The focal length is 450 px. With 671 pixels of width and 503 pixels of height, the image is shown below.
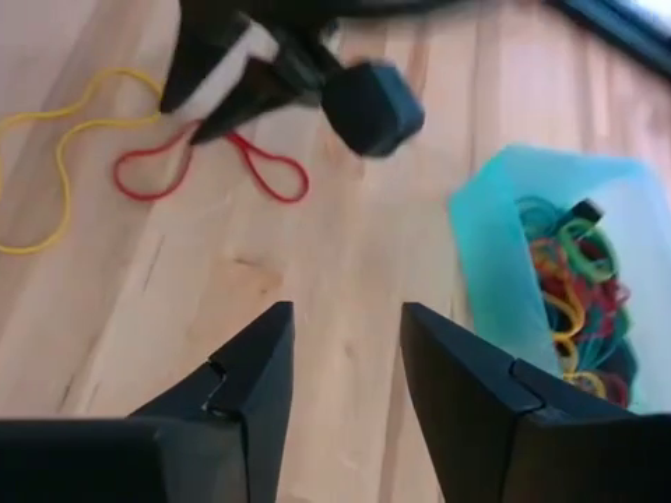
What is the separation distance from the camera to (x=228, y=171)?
29.6 cm

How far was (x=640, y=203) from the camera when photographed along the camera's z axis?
415 millimetres

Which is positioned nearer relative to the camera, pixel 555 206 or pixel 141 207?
pixel 141 207

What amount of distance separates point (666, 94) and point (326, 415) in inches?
24.70

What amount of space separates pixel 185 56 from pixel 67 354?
170mm

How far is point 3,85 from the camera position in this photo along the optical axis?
248 millimetres

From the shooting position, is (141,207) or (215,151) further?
(215,151)

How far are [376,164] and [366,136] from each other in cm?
14.8

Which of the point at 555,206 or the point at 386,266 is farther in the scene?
the point at 555,206

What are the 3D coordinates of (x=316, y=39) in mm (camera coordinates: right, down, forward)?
(-10, -107, 230)

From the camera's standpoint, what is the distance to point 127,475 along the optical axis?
33mm

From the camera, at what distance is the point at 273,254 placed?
292 millimetres

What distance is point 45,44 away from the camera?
267 millimetres

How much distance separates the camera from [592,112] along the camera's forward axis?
515mm

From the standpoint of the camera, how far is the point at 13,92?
0.250m

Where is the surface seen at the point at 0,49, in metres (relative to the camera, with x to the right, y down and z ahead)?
(-0.195, -0.118, 0.254)

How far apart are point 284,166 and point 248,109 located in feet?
0.233
